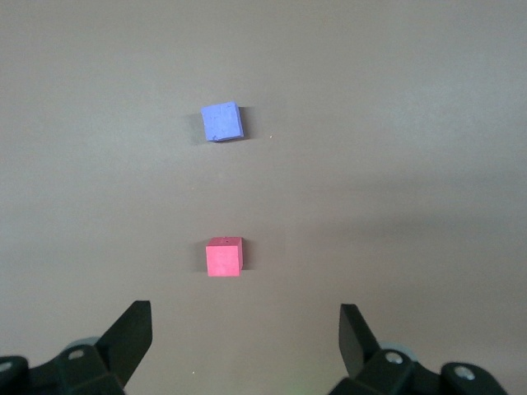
Input: Would moving the gripper to the right take it toward the red-pink cube located at x=224, y=250? Answer yes or no.
Output: No.
Input: Assuming the purple-blue cube located at x=222, y=121 stays put, should the red-pink cube located at x=224, y=250 be carried down or up in the picture to reach it?
Output: Up.
Input: Moving the gripper left: does that take it away from the purple-blue cube located at x=222, y=121? Answer yes or no.
Output: No.
